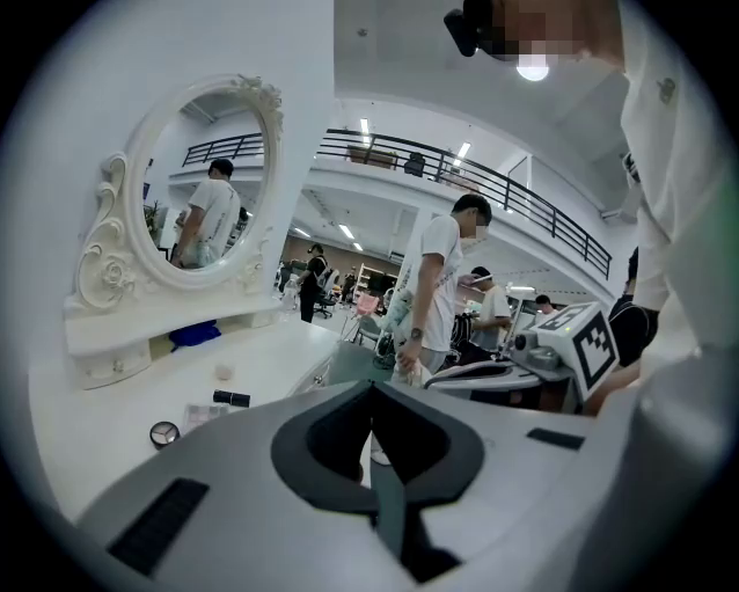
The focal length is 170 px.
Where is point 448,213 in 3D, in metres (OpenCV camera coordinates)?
(1.299, -1.348, 2.572)

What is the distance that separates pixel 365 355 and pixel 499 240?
3096 millimetres

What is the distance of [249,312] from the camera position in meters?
0.552

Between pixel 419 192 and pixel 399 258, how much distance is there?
8.760 feet

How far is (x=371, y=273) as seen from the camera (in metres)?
5.218

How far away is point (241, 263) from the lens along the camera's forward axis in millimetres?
579

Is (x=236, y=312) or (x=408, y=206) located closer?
(x=236, y=312)

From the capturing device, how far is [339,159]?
9.472 feet

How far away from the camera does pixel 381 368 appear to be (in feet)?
7.635

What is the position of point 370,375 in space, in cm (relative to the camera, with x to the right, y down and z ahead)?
(0.8, 98.7, 204.8)

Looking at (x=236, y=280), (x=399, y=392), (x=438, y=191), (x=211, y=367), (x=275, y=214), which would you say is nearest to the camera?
(x=399, y=392)

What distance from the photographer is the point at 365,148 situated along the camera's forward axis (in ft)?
9.226

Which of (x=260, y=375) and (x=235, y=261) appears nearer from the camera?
(x=260, y=375)

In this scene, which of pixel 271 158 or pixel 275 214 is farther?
pixel 275 214

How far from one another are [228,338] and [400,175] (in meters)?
3.131

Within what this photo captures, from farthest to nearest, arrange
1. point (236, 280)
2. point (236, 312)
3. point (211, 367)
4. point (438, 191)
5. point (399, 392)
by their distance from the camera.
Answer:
point (438, 191) → point (236, 280) → point (236, 312) → point (211, 367) → point (399, 392)

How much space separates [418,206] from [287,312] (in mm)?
2659

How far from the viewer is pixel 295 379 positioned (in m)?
0.421

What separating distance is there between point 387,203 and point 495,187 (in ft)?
7.282

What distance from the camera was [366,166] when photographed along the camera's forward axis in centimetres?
259.1

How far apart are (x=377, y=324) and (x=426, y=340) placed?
223.2cm

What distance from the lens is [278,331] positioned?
0.661 m

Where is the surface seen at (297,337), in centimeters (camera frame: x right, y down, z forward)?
(-29.4, 17.0, 67.2)
